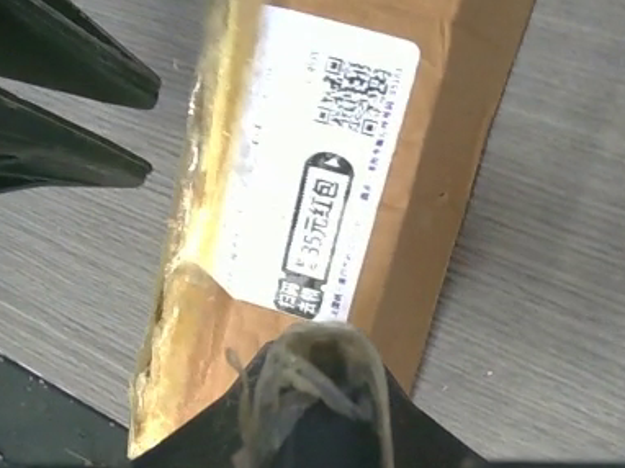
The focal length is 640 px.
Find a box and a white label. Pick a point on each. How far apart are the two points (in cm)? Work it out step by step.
Box: at (368, 17), depth ≈ 14.8 cm
White label: at (332, 82), depth ≈ 15.4 cm
Difference across the image ≈ 1.6 cm
Depth difference = 15.4 - 14.8 = 0.6 cm
Distance = √(difference across the image² + depth difference²) = √(1.6² + 0.6²) = 1.7 cm
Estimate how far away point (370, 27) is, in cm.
14.9
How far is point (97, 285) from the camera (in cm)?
30.6
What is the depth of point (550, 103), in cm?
21.2
